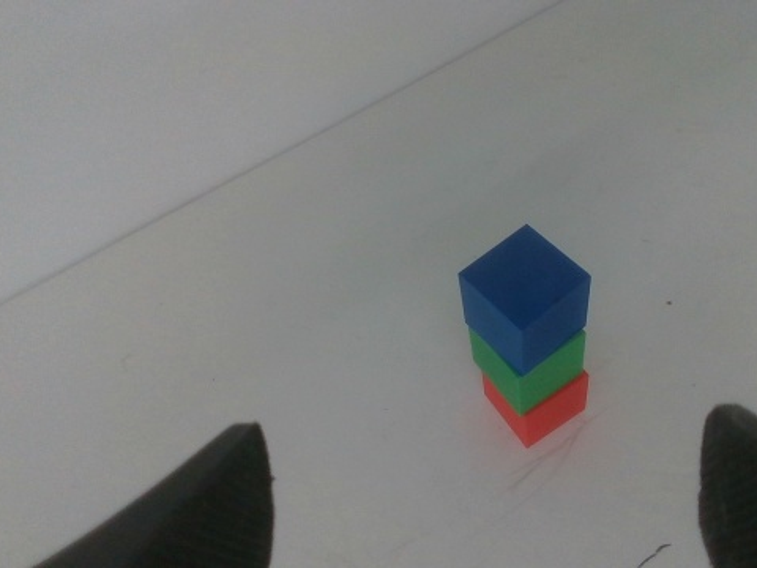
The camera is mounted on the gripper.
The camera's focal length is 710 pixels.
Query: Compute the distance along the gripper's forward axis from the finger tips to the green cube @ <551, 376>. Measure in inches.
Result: Approx. 10.5 in.
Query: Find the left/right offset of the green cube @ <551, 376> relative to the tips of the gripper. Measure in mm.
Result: 44 mm to the right or so.
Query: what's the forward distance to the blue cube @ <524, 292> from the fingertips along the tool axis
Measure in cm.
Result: 24.0 cm along the approach axis.
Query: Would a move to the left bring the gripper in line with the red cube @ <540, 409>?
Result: no
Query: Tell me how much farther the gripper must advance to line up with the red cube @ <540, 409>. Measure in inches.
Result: The red cube @ <540, 409> is 11.0 in ahead.
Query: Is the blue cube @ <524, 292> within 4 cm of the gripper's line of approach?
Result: no
